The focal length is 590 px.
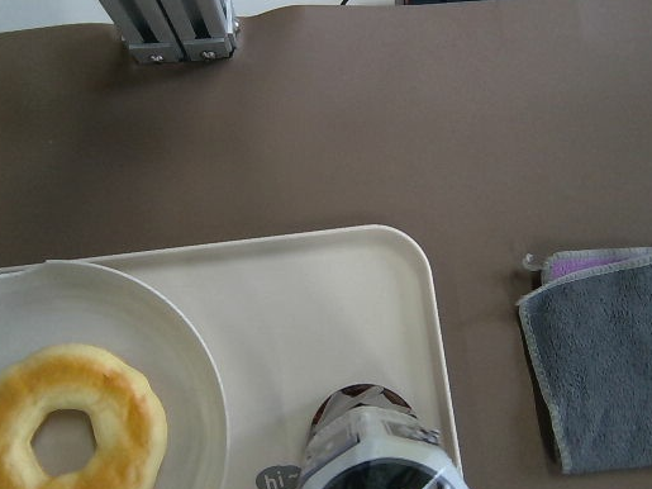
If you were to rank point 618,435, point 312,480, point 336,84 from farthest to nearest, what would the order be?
point 336,84 → point 618,435 → point 312,480

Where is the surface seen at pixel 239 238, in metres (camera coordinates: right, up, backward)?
(-0.054, 0.004, -0.364)

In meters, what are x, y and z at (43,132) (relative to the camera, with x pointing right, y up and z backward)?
(-0.182, 0.072, -0.374)

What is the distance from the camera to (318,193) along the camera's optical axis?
1.211 feet

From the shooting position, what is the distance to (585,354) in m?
0.347

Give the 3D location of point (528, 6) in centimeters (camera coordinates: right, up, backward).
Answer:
(13.6, 16.0, -38.7)

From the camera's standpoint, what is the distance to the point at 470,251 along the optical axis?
0.364 metres

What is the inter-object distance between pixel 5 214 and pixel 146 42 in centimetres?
13.9

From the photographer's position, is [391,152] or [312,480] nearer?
[312,480]

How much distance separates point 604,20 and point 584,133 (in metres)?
0.081

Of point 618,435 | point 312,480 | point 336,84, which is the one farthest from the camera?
point 336,84

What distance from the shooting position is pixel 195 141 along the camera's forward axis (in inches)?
14.70

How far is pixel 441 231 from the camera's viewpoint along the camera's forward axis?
0.366 metres

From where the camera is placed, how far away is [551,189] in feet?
1.213

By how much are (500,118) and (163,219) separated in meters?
0.225

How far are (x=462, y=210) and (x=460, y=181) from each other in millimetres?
19

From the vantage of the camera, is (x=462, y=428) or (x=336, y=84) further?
(x=336, y=84)

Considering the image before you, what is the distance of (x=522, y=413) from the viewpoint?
0.351 m

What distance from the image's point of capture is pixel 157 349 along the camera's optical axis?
13.62 inches

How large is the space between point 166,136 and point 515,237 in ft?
0.756

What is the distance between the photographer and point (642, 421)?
0.341 metres

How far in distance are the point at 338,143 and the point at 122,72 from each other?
150mm

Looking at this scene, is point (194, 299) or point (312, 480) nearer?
point (312, 480)
